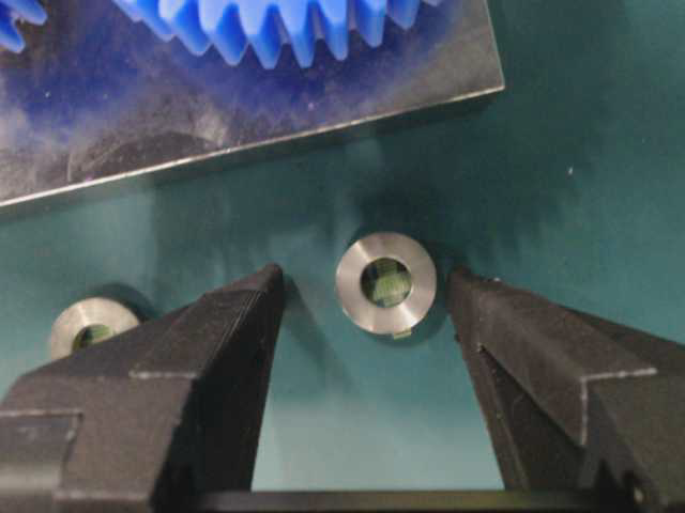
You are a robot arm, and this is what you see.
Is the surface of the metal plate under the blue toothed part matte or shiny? Shiny and reflective
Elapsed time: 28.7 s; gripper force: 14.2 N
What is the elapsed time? 28.7 s
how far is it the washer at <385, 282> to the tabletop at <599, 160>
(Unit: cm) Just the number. 5.9
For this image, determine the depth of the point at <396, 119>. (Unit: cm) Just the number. 15.0
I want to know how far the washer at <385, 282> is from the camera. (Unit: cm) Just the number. 16.9
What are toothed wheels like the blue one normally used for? Transmitting rotation between shafts
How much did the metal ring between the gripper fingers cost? Can't tell from the photo
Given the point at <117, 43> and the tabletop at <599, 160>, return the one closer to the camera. point at <117, 43>
